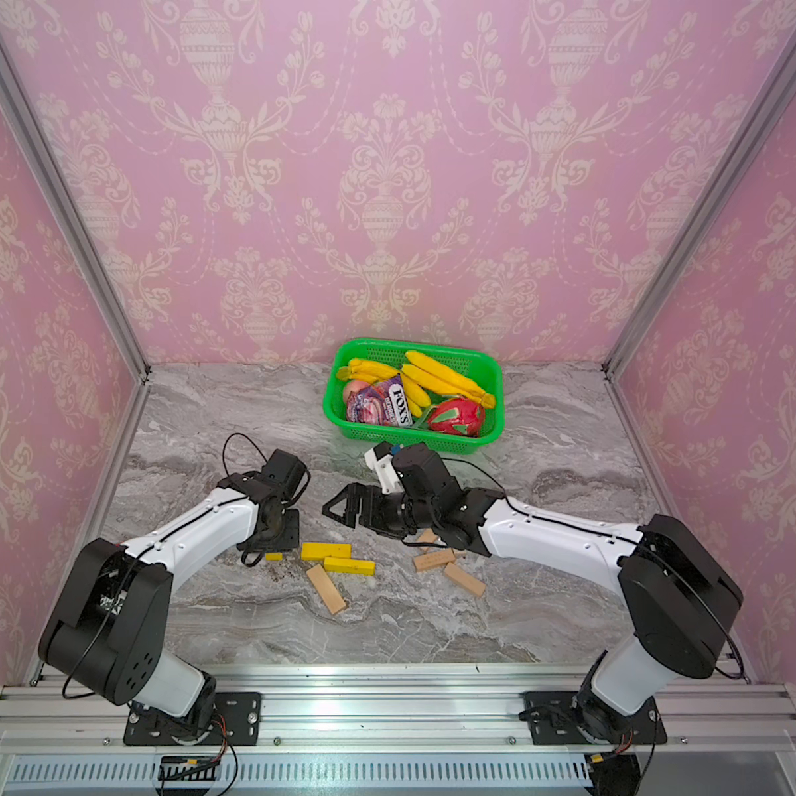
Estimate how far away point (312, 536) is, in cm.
95.3
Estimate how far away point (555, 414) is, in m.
1.14
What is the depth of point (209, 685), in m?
0.67
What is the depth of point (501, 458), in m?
1.06
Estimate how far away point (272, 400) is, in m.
1.17
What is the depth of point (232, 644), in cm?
82.8
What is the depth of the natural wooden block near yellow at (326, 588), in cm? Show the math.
Endpoints: (311, 566), (340, 610)
True size ≈ 9.0 cm
Size in pixels = √((340 − 311)² + (610 − 566)²) = 53 px
Focal length ≈ 490 px
Depth = focal length × true size ÷ size in pixels = 490 × 9.0 ÷ 53 = 83.2 cm
